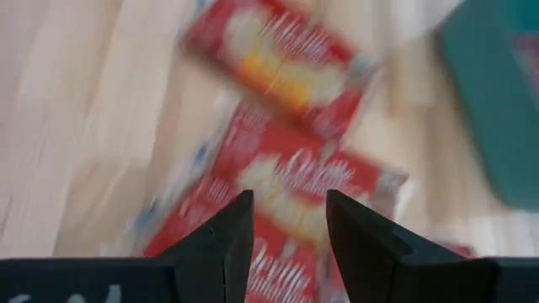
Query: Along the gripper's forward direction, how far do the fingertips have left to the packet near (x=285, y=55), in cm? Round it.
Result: about 16 cm
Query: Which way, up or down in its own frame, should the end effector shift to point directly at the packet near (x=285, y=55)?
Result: up
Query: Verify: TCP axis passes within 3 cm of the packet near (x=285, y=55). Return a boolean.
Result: false
